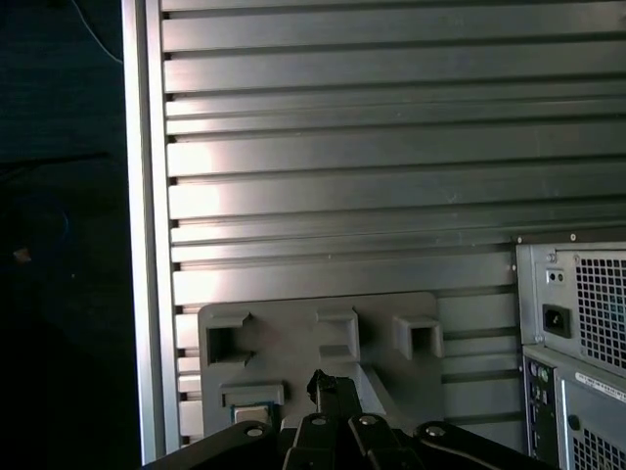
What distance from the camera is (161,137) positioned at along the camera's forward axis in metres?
0.36

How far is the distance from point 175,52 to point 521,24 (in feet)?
1.10

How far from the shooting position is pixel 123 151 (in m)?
1.21

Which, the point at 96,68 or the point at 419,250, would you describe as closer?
the point at 419,250

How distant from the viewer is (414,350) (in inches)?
13.55

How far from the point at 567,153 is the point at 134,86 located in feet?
1.38

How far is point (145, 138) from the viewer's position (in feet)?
1.19

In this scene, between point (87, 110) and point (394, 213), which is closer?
point (394, 213)

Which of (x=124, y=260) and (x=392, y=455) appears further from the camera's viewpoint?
(x=124, y=260)

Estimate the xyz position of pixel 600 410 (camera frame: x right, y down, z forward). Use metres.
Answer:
(0.197, 0.117, 0.262)

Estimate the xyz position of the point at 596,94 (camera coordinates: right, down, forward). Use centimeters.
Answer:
(27.5, -14.1, 37.2)

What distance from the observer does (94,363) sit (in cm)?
118.7

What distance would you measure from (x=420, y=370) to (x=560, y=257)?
155 mm

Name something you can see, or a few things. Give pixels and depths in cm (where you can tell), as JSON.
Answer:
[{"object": "edge rail", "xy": [148, 245], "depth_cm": 35.8}, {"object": "cpu", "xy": [251, 413]}, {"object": "slatted metal table", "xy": [391, 146], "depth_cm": 36.6}]

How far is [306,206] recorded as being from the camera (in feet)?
1.19

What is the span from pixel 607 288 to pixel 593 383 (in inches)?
2.63

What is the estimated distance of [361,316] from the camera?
354 millimetres

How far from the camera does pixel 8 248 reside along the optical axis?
47.31 inches
